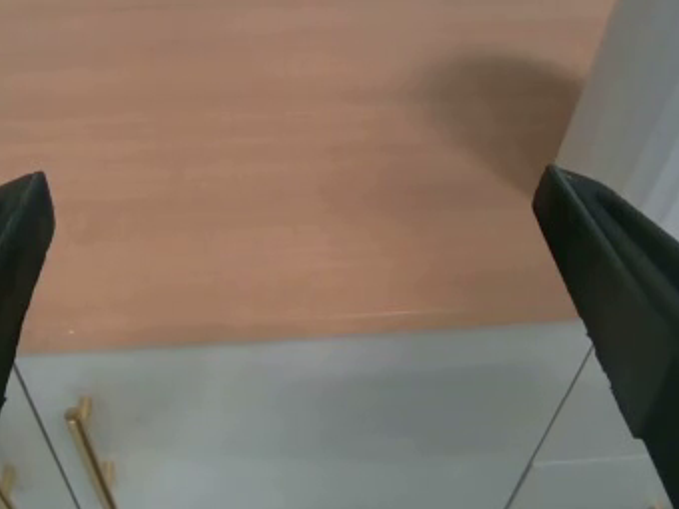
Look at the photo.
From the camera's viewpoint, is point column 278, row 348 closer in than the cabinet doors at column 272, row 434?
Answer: Yes.
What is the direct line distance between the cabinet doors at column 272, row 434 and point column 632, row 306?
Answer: 43.2 centimetres.
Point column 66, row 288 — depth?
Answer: 38.8 centimetres.
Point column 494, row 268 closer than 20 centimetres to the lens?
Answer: No.
